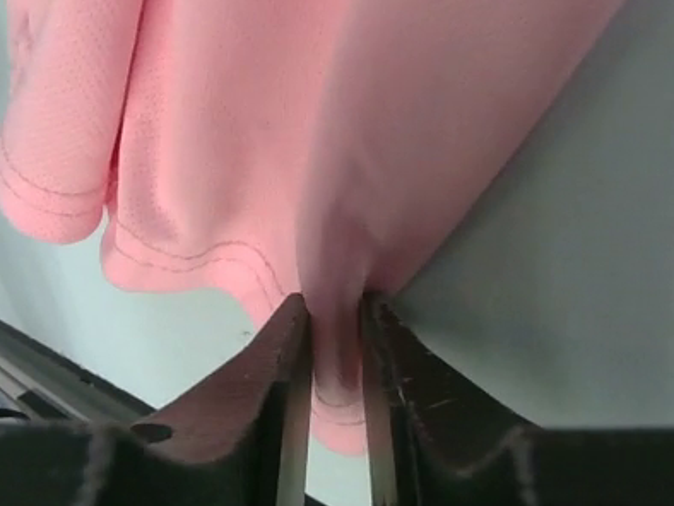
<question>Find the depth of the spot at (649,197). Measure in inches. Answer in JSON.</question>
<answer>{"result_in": 3.7}</answer>
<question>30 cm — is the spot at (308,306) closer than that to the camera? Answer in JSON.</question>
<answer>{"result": true}</answer>
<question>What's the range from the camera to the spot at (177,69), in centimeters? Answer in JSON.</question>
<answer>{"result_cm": 14.2}</answer>
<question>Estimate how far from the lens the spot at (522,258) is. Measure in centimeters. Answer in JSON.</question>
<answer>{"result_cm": 11.5}</answer>
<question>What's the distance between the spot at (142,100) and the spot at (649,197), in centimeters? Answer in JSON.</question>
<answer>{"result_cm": 11.2}</answer>
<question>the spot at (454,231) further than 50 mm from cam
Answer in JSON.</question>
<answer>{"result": true}</answer>
